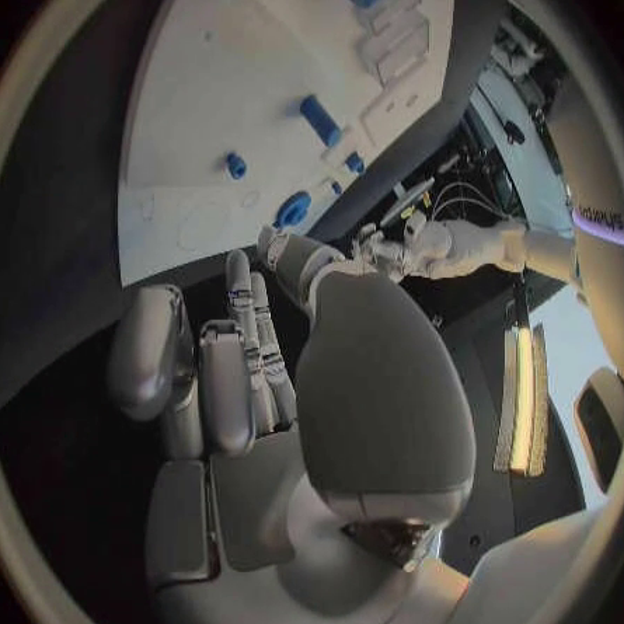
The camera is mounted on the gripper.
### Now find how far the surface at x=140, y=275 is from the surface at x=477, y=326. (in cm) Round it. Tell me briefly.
The Euclidean distance from the surface at x=477, y=326 to the surface at x=140, y=275 measures 345 centimetres.

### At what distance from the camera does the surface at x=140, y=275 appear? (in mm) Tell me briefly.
The camera sees the surface at x=140, y=275 at a depth of 156 millimetres.

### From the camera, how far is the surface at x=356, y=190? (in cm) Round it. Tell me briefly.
The range from the camera to the surface at x=356, y=190 is 43 centimetres.

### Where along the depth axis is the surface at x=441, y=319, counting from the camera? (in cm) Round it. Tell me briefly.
The range from the camera to the surface at x=441, y=319 is 270 centimetres.

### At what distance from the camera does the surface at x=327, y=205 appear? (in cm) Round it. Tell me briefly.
From the lens, the surface at x=327, y=205 is about 38 centimetres away.

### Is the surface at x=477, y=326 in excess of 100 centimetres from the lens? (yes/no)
Yes

